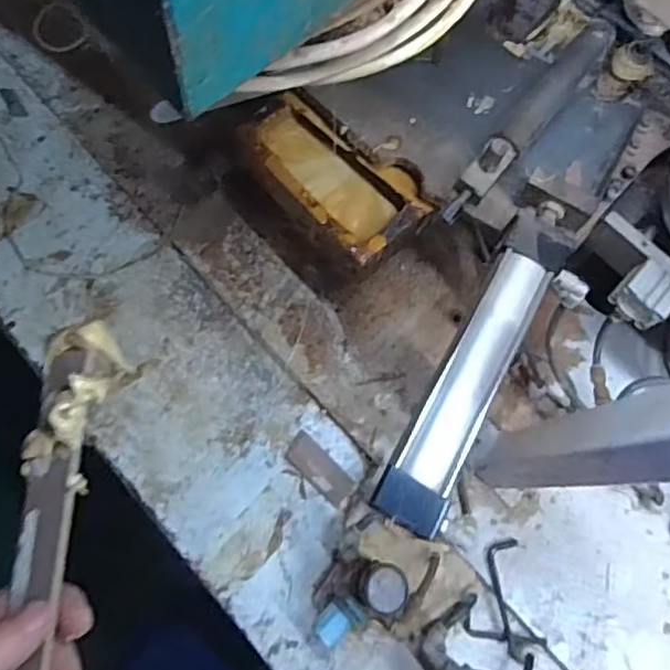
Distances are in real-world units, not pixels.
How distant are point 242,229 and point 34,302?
0.827 feet

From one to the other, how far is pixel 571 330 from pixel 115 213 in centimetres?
57.6

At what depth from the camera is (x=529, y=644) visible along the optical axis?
71.1cm

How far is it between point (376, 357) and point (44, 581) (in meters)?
0.432

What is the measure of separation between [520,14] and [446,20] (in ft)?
1.051

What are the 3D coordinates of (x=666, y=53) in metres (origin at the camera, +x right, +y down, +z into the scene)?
(0.340, -0.286, 0.604)

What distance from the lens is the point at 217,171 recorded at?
0.689 metres

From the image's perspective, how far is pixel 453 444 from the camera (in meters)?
0.482

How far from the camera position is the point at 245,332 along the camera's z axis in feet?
2.526

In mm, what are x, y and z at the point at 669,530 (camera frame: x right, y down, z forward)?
(356, 199, 734)

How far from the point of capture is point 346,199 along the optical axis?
64.4cm

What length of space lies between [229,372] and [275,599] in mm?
230

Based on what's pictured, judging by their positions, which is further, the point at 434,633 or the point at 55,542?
the point at 434,633

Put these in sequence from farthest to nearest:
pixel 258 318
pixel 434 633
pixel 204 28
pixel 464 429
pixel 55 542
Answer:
pixel 258 318 > pixel 434 633 > pixel 464 429 > pixel 55 542 > pixel 204 28

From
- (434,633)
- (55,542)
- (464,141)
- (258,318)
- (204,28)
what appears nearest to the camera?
(204,28)

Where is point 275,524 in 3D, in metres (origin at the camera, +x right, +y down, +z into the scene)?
(-0.060, 0.188, 0.734)

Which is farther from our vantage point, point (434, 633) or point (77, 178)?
point (77, 178)

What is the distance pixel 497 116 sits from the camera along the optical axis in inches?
23.22

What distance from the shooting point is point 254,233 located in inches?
31.02

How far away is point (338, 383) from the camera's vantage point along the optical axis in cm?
75.0

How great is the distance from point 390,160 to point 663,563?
512mm

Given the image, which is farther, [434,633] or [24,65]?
[24,65]

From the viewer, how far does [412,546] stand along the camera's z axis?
717 millimetres
